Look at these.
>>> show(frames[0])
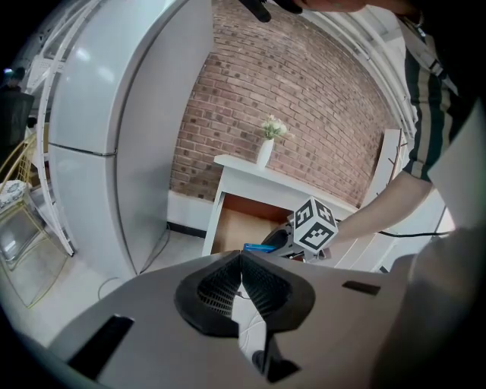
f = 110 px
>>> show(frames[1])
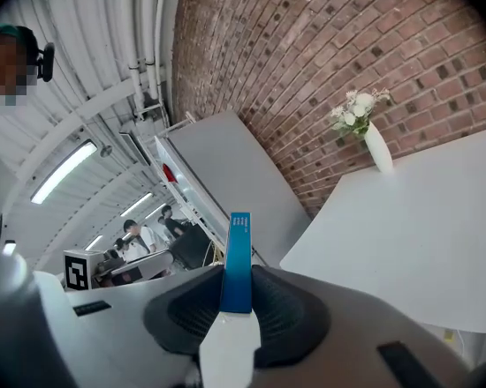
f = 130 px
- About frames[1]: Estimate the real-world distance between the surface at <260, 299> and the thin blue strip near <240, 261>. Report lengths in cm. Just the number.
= 3.4
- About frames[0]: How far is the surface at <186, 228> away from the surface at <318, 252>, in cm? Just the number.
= 99.1
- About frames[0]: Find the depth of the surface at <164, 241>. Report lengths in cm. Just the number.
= 78.7
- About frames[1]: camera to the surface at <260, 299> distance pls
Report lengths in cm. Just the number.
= 8.2
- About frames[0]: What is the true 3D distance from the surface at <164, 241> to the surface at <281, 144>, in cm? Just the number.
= 121.7
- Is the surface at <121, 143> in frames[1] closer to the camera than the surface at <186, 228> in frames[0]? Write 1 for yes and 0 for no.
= 0
